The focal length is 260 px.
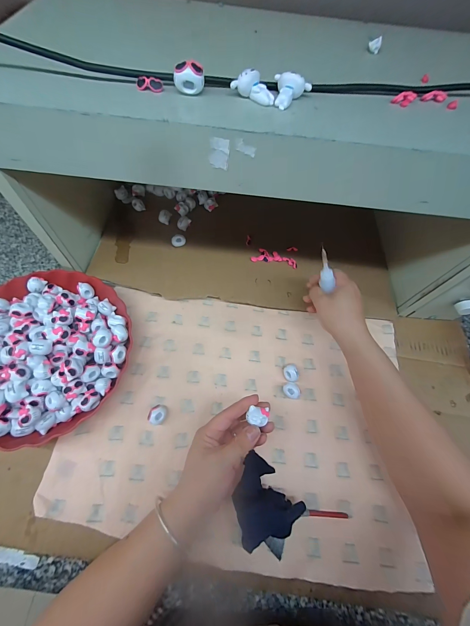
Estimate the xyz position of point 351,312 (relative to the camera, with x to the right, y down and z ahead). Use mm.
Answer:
(149, -1, 335)

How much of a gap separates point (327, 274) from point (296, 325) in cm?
11.3

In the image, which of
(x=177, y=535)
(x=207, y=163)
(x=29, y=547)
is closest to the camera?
(x=207, y=163)

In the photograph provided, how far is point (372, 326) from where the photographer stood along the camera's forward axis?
1.485 ft

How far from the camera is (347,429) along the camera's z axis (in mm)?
378

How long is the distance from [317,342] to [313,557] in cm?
27.2

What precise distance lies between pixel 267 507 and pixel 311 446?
97mm

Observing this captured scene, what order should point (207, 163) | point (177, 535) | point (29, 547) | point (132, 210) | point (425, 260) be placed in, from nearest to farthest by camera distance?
point (207, 163)
point (177, 535)
point (29, 547)
point (425, 260)
point (132, 210)

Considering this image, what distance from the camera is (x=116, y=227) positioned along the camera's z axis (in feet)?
1.566

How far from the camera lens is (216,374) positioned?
39.2cm

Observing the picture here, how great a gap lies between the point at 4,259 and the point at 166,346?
1.126ft

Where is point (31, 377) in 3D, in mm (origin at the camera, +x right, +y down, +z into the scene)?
(-257, 81, 314)

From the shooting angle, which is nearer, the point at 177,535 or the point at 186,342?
the point at 177,535

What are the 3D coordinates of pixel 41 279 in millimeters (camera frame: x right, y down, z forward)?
(-299, -52, 381)

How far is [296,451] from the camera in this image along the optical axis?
0.360 meters

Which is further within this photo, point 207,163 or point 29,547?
point 29,547

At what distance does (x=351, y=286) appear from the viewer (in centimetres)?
35.3

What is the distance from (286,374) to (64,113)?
0.385m

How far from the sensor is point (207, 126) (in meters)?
0.203

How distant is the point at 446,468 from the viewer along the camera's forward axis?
270mm

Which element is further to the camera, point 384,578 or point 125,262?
point 125,262

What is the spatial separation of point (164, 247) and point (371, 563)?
531 mm

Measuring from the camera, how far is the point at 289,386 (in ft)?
1.256
